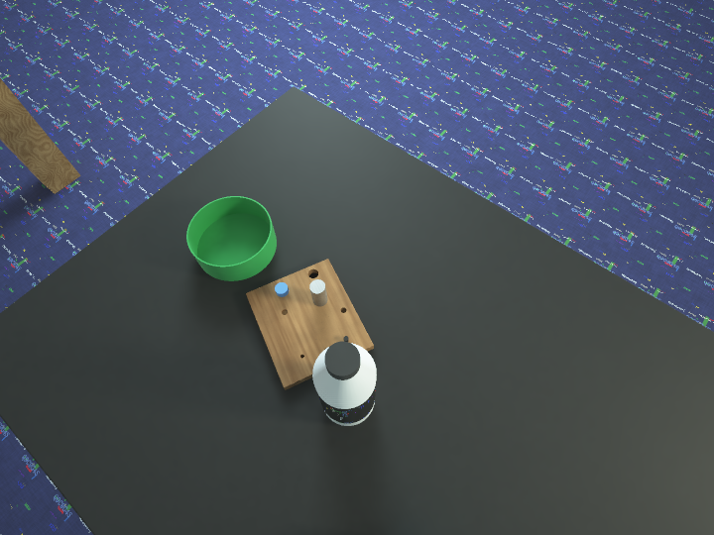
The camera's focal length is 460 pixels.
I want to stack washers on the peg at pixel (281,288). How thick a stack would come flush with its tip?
0.9 centimetres.
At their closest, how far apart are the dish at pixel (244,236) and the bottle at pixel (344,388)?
16.8 centimetres.
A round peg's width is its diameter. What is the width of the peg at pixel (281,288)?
1.6 centimetres.
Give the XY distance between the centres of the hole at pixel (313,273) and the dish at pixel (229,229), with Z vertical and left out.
11.6 centimetres.
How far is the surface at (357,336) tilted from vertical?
90°.
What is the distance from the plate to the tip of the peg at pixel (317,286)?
3.6 centimetres.
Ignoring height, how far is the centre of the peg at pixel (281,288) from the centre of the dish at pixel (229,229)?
9.9 centimetres.
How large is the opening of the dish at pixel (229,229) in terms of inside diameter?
10.3 centimetres.
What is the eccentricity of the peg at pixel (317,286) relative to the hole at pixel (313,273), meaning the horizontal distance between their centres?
3.8 centimetres.
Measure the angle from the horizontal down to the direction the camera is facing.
61°.
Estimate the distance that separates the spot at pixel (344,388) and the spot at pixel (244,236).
29.6 centimetres.
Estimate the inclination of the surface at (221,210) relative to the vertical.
1°.
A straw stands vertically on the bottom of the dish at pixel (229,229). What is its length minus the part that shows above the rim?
3.6 centimetres.
